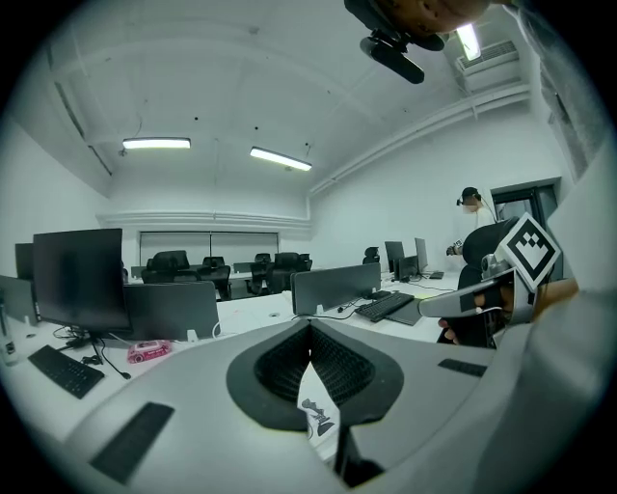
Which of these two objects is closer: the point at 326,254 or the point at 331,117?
the point at 331,117

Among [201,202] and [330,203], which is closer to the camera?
[201,202]

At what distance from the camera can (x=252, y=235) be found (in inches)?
153.86

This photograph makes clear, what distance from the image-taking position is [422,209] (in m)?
1.94

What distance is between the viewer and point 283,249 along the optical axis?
4.19 meters

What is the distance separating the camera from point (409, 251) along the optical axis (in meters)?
2.14

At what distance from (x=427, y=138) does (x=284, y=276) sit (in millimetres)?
3182

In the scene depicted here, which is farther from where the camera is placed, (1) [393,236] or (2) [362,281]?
(1) [393,236]

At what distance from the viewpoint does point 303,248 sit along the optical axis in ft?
14.75

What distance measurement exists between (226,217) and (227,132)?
1.75 m

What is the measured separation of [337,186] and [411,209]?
1956mm

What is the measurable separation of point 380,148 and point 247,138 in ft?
8.42

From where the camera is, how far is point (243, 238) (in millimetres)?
3771

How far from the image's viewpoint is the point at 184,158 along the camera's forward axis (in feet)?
7.69

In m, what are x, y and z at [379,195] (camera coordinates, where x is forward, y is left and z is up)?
(2.589, -1.377, 1.055)

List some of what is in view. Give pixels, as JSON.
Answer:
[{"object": "book", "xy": [316, 420]}]

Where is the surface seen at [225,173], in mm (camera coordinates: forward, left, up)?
(3007, 2025, 1844)

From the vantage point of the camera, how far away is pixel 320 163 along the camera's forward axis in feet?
11.21
